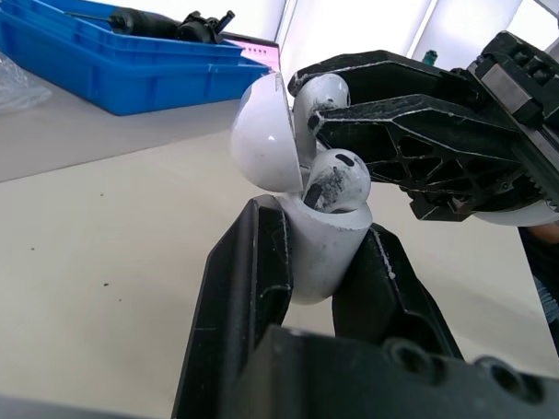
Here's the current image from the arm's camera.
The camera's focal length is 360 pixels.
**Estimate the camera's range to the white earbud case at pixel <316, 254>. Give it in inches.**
2.9 in

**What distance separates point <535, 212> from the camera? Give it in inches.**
4.4 in

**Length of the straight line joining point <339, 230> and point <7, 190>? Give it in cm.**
25.3 cm

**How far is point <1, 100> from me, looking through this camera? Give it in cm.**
29.7 cm

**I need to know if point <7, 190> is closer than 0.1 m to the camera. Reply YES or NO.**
NO

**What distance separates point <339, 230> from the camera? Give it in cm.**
7.0 cm

